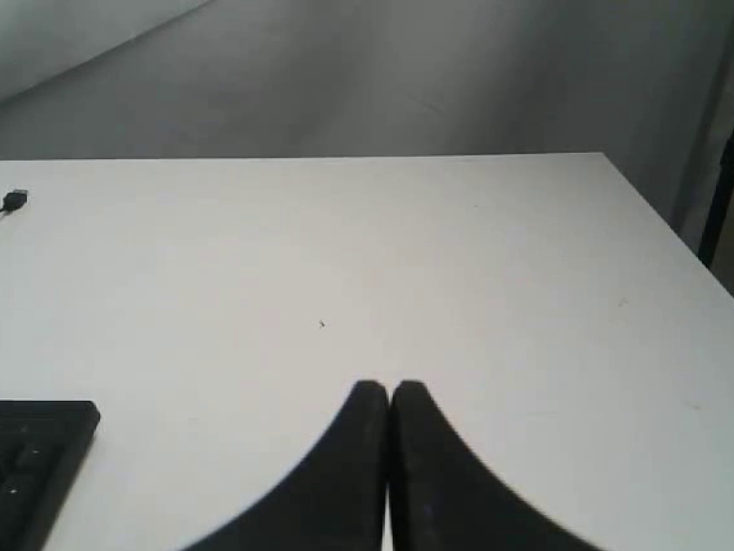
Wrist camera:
tool tip to the keyboard seen at column 30, row 446 along axis: 166 mm
lateral move to align with the keyboard seen at column 30, row 446: left 172 mm
